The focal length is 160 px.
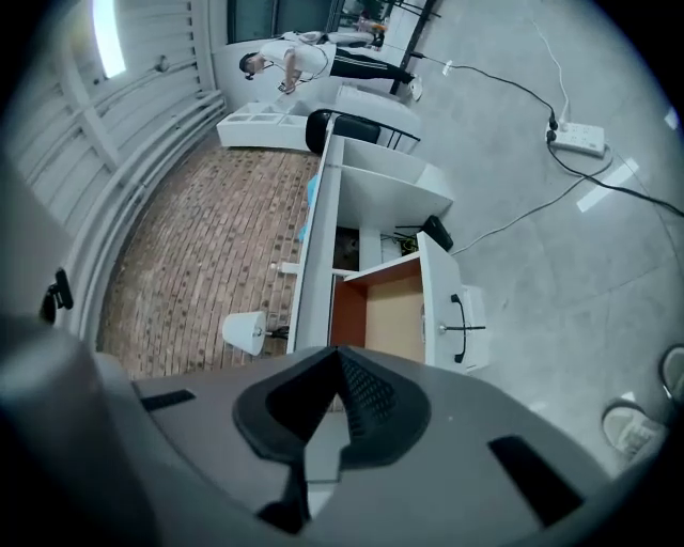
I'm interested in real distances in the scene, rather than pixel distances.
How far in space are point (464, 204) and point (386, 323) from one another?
74.0 cm

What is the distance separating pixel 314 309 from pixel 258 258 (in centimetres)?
74.0

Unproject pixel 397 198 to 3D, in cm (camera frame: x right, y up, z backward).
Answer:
(29.9, 37.6, -79.1)

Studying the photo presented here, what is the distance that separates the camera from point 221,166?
3.908 feet

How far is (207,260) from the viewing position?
88.1 centimetres

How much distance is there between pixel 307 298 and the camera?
41.8 cm

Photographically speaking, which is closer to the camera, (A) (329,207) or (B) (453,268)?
(B) (453,268)

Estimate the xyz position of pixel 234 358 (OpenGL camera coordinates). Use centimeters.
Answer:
(-58.6, -49.6, -72.5)

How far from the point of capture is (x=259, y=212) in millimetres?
1088

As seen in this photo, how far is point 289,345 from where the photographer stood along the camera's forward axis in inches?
12.51

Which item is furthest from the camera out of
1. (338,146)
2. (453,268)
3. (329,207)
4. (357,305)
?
(338,146)

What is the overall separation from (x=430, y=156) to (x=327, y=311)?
4.156 feet

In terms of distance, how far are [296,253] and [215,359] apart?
31.77 inches

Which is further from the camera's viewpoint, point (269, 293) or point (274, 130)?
point (274, 130)

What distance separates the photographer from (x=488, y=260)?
1.743ft

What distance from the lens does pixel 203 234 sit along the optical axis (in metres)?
0.933

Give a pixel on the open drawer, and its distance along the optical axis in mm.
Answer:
(390, 309), 418 mm

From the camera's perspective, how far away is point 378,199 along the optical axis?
810 millimetres
